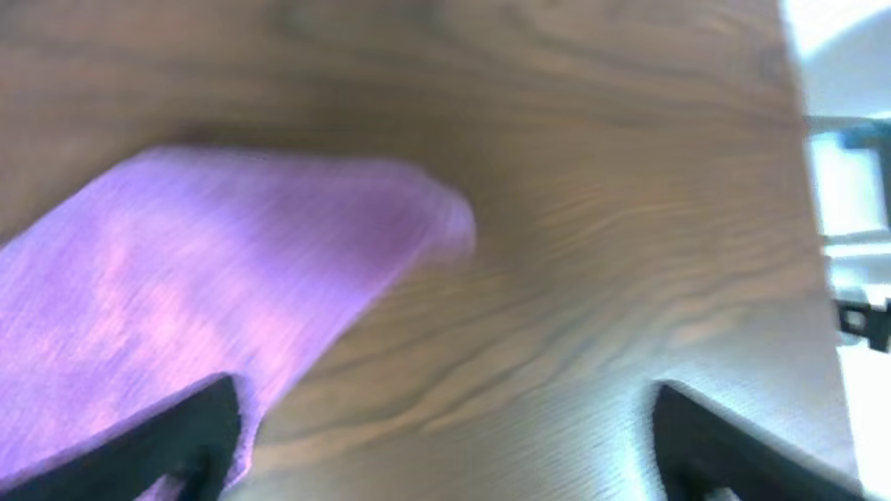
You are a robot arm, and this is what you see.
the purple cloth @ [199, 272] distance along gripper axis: 13 centimetres
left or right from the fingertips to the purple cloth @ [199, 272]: left
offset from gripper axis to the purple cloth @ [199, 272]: 13 centimetres left, 4 centimetres down
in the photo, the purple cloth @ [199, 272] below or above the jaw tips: above
